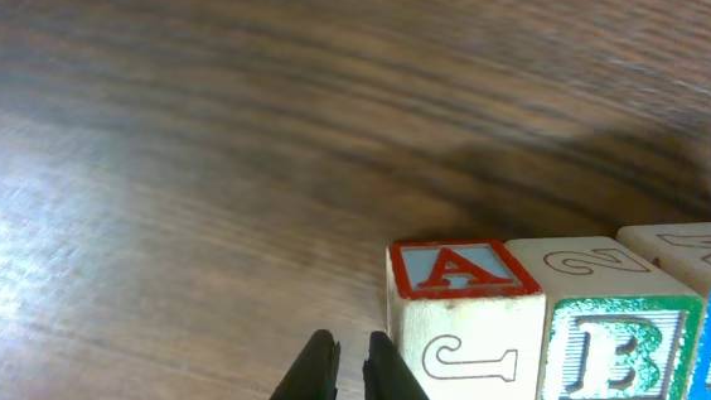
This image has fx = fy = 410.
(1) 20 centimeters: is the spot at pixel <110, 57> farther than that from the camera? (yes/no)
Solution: No.
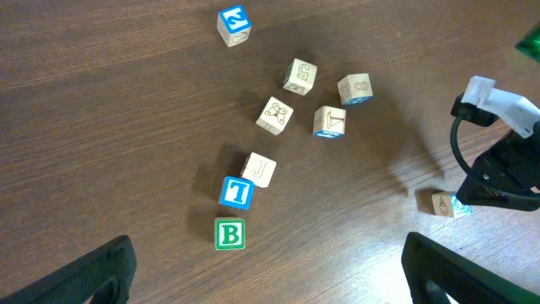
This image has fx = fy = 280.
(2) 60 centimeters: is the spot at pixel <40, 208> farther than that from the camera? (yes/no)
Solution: No.
